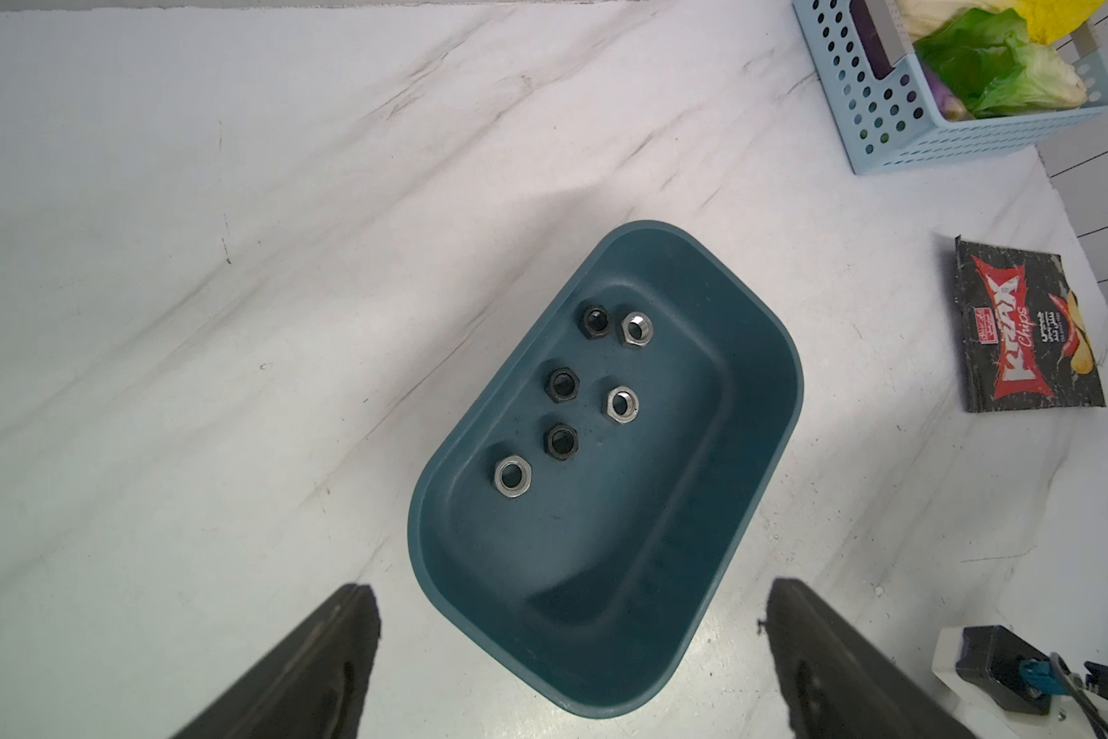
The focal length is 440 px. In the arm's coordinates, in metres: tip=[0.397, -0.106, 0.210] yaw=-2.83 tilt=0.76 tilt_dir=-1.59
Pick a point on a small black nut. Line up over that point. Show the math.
Small black nut: pixel (596, 320)
Spot straight below the gripper: (470, 511)
Error right in the picture ≈ 0.083 m
Error up in the picture ≈ 0.120 m
Picture right, in the arm's axes = (cos(yaw), sin(yaw)) = (cos(-2.83), sin(-2.83)) = (-0.952, -0.307)
Picture up, in the arm's axes = (-sin(yaw), cos(yaw)) = (0.307, -0.952)
Move = error right × picture right + error up × picture up = 0.083 × (-0.952, -0.307) + 0.120 × (0.307, -0.952) = (-0.042, -0.140) m
Goal = tip + move = (0.397, -0.106) + (-0.042, -0.140) = (0.355, -0.246) m
Length of the move = √((-0.042)² + (-0.140)²) = 0.146 m
Lined up before the move (within 0.02 m)? 0.146 ≥ 0.02, so no
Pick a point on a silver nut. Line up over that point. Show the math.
Silver nut: pixel (509, 480)
Spot straight below the gripper: (470, 511)
Error right in the picture ≈ 0.024 m
Error up in the picture ≈ 0.018 m
Picture right, in the arm's axes = (cos(yaw), sin(yaw)) = (cos(-2.83), sin(-2.83)) = (-0.952, -0.307)
Picture up, in the arm's axes = (-sin(yaw), cos(yaw)) = (0.307, -0.952)
Move = error right × picture right + error up × picture up = 0.024 × (-0.952, -0.307) + 0.018 × (0.307, -0.952) = (-0.017, -0.025) m
Goal = tip + move = (0.397, -0.106) + (-0.017, -0.025) = (0.380, -0.131) m
Length of the move = √((-0.017)² + (-0.025)²) = 0.030 m
Lined up before the move (within 0.02 m)? 0.030 ≥ 0.02, so no
